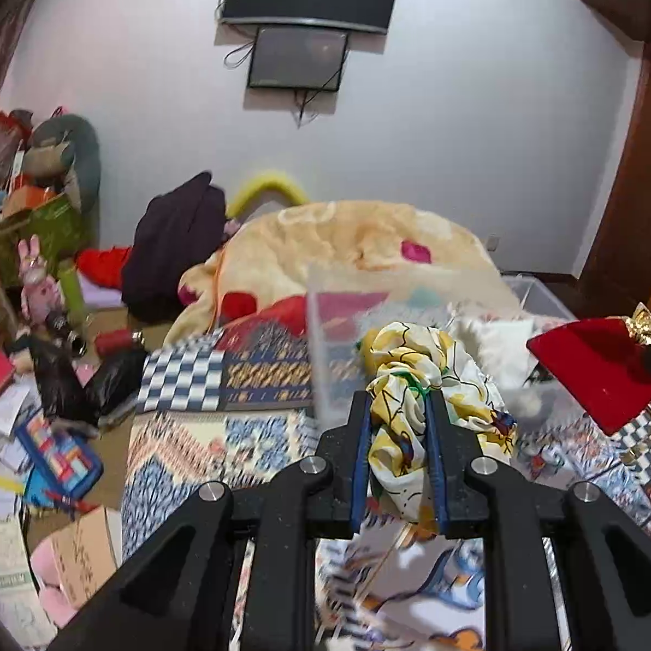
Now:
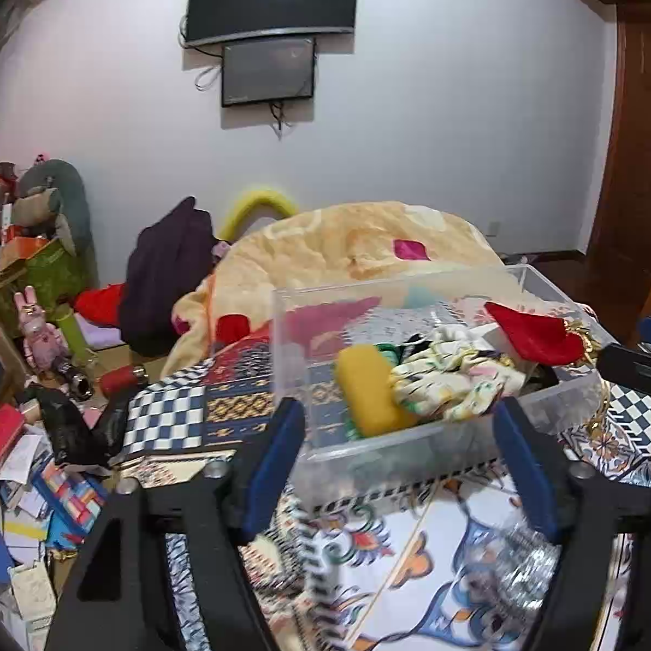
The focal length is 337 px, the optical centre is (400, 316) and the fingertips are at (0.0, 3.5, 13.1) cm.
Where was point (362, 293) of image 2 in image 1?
[371, 287]
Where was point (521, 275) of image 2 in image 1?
[525, 290]
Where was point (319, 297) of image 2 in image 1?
[332, 285]
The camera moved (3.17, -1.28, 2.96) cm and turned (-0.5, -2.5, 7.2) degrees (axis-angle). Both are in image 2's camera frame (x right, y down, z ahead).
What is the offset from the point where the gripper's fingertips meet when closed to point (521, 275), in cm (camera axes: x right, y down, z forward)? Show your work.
Match in image 1: (525, 290)
Lens distortion: too large to triangulate
Depth: about 33.5 cm
Right of the camera: about 12.6 cm
Down from the camera: about -4.3 cm
From the fingertips = (right, down, depth) - fingertips = (12.6, -4.3, 33.5) - (0.0, 3.5, 13.1) = (12.6, -7.8, 20.4) cm
Between the fingers? no
